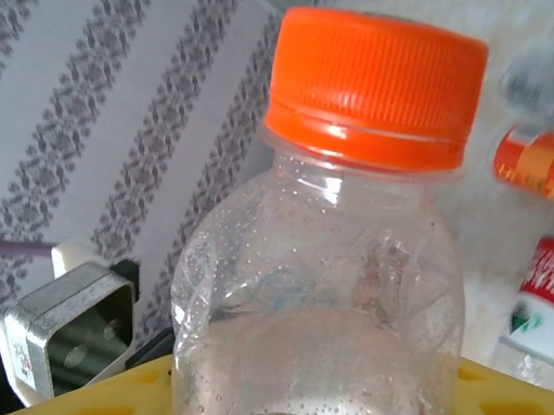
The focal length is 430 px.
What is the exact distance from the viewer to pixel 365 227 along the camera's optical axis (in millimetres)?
74

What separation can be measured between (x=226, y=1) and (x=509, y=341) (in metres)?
0.732

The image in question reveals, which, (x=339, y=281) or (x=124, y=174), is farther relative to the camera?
(x=124, y=174)

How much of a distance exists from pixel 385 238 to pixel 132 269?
0.146 m

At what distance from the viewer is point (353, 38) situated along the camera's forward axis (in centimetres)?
6.4

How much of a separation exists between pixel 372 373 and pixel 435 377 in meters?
0.012

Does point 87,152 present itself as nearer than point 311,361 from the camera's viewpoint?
No

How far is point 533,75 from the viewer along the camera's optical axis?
0.400 m

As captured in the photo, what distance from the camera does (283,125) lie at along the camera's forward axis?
75 millimetres

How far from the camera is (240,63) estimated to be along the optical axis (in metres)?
0.824

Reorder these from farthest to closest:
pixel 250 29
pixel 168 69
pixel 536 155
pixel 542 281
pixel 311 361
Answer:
pixel 250 29, pixel 168 69, pixel 536 155, pixel 542 281, pixel 311 361

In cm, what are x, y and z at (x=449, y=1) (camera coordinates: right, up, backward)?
(24.8, 29.6, -60.0)

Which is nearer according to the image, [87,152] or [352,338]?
[352,338]

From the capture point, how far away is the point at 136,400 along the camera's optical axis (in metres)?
0.072

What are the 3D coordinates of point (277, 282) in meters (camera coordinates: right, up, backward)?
(0.000, -0.012, -0.070)

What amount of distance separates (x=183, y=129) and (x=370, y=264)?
746 millimetres

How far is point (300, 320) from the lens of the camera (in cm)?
6.7

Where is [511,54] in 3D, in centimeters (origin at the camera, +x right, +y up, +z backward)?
(27.4, 17.9, -48.3)

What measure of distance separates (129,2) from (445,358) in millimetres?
777

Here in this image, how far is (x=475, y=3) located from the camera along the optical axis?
0.559m

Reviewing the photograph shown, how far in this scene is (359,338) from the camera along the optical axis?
6.5 cm

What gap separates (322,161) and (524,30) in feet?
1.756

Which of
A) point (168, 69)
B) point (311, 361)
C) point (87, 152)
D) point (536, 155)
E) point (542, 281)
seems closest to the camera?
point (311, 361)
